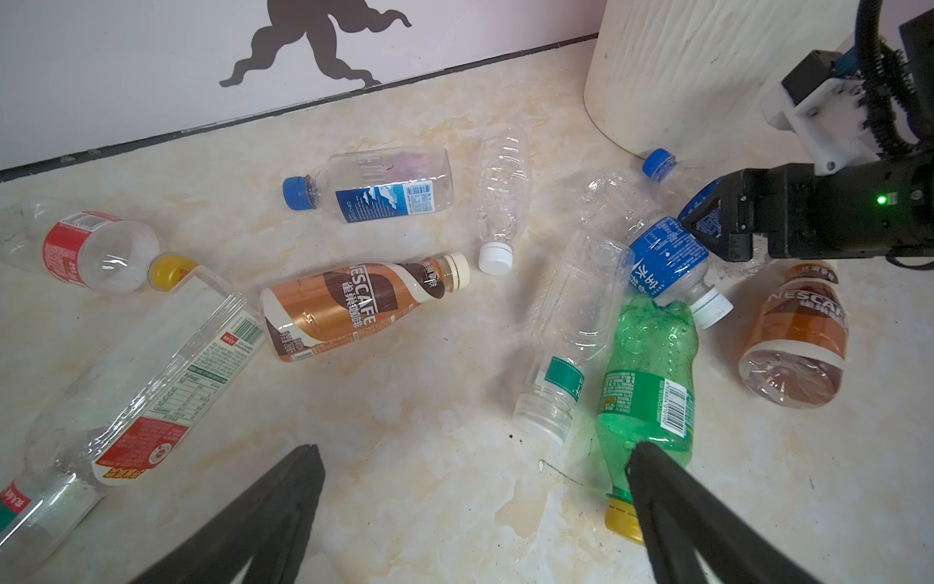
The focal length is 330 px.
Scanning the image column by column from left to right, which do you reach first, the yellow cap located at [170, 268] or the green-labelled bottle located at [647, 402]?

the yellow cap

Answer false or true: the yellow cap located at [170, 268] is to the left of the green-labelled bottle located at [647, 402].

true

